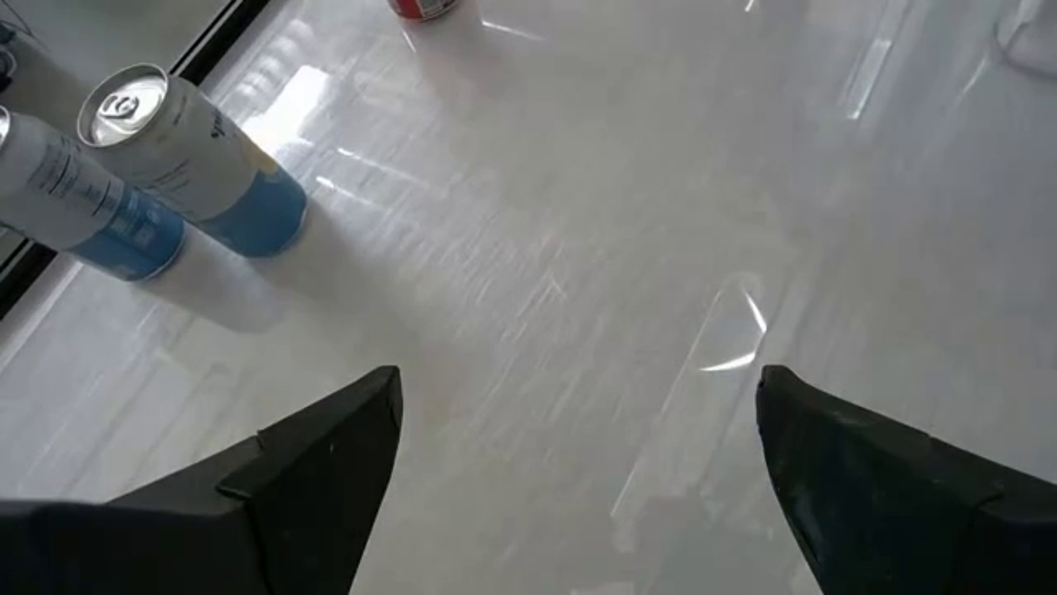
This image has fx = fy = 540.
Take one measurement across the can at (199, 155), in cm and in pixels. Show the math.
True size ≈ 6.0 cm
Endpoints: (165, 204), (226, 118)
Size in pixels = √((226 - 165)² + (204 - 118)²) = 105 px
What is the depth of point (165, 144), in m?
0.278
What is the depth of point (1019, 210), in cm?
27.7
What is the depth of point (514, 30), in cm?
40.8
